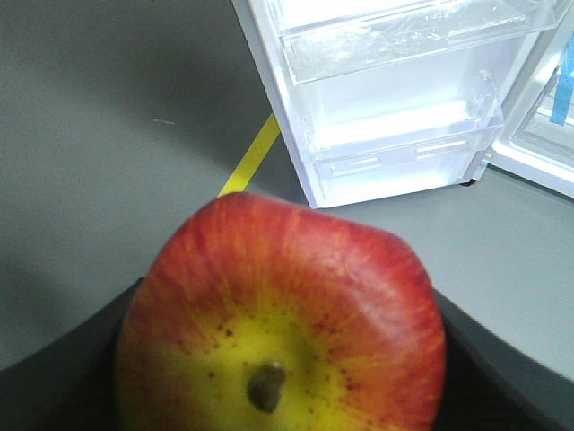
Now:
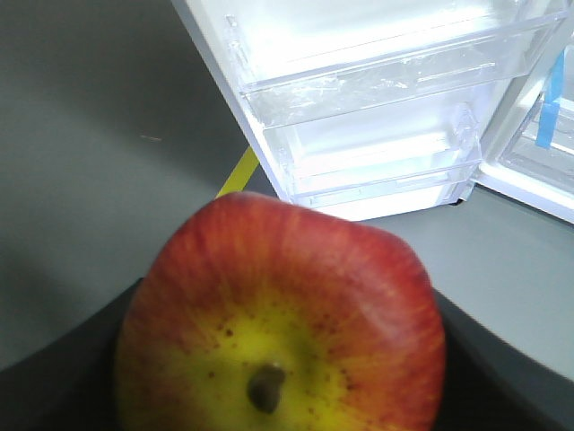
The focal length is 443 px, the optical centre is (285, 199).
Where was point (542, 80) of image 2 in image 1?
[558, 53]
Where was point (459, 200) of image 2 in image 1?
[472, 180]
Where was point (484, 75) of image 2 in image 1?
[513, 29]
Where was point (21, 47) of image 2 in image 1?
[36, 31]
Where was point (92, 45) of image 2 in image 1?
[107, 29]
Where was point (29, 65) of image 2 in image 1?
[44, 48]
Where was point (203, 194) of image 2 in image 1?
[215, 177]
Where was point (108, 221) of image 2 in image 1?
[124, 200]
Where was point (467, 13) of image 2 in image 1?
out of view
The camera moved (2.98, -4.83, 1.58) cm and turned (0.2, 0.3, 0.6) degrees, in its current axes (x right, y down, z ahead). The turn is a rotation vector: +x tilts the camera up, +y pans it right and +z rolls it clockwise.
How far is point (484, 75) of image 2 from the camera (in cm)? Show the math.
In image 1: (513, 29)
Lens distortion: small
Corrected for the turn = (513, 29) rotated by (-0.2, -0.3, -0.6) degrees = (508, 29)
Shift in y = 29 − 75 = -46 px
Pixels from centre = 29 − 199 = -170 px
Depth = (focal length × move down − pixels from centre × move ahead) ÷ shift = (443 × (-4.83) − (-170) × 1.58) ÷ (-46) = (-2139.69 − (-268.6)) ÷ (-46) = -1871.09 ÷ (-46) = 40.7 cm
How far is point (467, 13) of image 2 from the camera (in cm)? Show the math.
In image 1: out of view, so can't triangulate
Depth ≈ 43.5 cm
